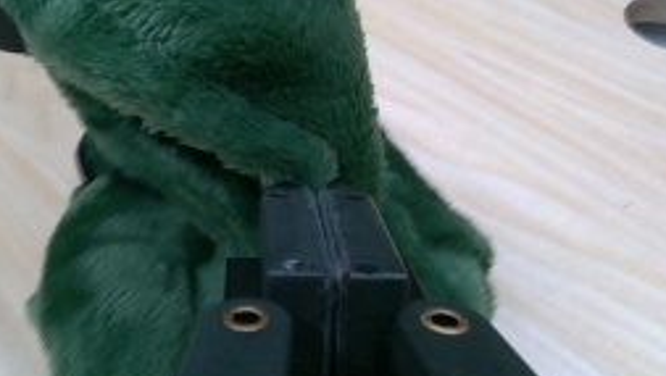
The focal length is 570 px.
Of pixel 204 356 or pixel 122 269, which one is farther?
pixel 122 269

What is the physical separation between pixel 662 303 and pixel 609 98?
105mm

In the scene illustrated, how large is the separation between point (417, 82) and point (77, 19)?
0.721 ft

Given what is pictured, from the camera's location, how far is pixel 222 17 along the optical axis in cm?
8.7

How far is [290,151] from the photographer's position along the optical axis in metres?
0.097

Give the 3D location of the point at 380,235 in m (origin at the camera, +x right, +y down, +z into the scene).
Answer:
(0.006, 0.007, 0.084)

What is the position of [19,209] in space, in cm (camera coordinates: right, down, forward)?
(-13.5, 0.9, 23.1)

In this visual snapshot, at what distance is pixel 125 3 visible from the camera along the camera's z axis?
8.3 centimetres

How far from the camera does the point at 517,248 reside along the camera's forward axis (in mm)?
230

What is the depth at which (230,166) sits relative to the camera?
3.84 inches

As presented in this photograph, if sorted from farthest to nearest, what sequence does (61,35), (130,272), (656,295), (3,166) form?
1. (3,166)
2. (656,295)
3. (130,272)
4. (61,35)

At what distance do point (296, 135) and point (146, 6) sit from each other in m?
0.032

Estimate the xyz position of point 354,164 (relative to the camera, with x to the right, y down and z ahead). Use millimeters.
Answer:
(3, -4, 105)

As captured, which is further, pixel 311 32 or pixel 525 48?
pixel 525 48

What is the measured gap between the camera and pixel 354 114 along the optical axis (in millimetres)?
103

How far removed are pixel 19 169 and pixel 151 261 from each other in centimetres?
16.6

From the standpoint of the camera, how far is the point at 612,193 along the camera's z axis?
0.248 meters

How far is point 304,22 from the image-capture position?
93mm

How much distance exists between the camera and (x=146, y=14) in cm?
8.4

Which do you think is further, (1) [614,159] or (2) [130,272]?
(1) [614,159]

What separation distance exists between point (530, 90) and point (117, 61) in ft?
0.778

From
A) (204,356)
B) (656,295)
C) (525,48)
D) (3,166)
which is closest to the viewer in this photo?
(204,356)

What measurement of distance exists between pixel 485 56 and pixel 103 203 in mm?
230
